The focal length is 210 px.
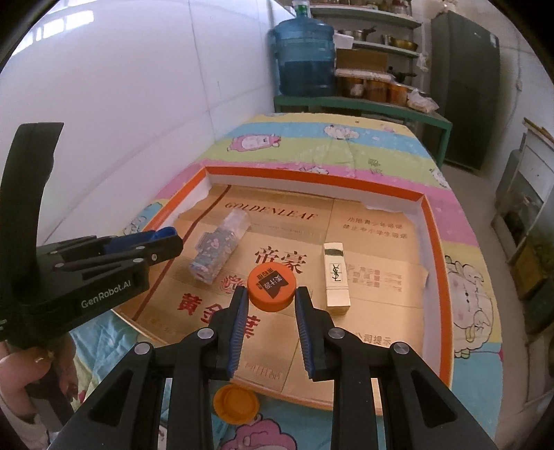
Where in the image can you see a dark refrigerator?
[467,86]

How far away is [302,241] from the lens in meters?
0.210

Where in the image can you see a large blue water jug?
(305, 58)

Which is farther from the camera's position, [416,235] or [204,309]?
[416,235]

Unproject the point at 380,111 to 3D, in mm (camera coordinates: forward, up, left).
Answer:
(694, 518, -445)

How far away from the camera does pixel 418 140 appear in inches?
16.60

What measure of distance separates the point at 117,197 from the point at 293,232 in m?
0.267

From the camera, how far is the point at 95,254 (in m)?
0.135

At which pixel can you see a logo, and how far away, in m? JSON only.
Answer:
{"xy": [337, 277], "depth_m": 0.160}

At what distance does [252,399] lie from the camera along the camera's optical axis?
0.372 ft

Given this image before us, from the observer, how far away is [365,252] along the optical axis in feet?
0.638

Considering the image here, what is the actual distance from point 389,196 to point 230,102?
500mm

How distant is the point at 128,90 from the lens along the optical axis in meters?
0.217

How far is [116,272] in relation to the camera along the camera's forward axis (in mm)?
85

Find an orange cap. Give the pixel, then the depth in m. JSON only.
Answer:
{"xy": [273, 286], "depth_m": 0.121}

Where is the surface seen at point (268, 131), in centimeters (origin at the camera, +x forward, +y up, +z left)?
(47.9, 25.9, 1.1)

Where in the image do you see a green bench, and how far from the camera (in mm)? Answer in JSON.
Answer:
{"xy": [360, 103], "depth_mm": 703}

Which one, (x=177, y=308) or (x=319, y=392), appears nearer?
(x=319, y=392)

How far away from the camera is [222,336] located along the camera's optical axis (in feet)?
0.257

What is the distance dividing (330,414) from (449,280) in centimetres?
17.1

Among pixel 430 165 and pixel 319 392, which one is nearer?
pixel 319 392

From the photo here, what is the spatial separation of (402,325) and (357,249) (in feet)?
0.284
